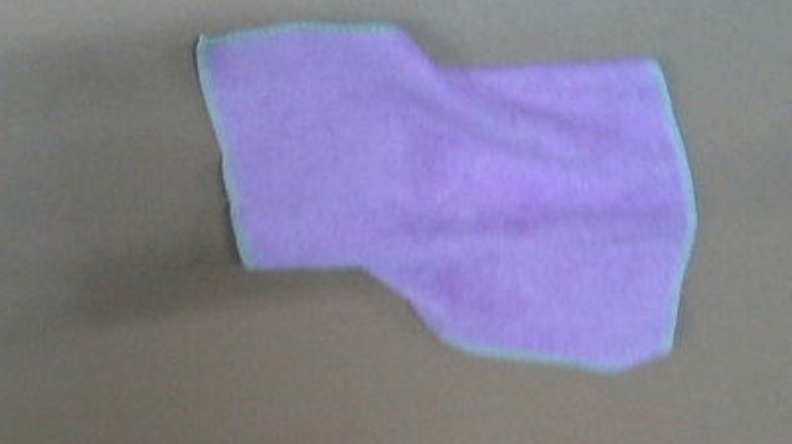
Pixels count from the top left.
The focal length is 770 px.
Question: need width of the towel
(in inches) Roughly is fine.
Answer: I'd put it at 5 inches.

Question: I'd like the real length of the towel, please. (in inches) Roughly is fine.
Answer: About 10 inches, I think.

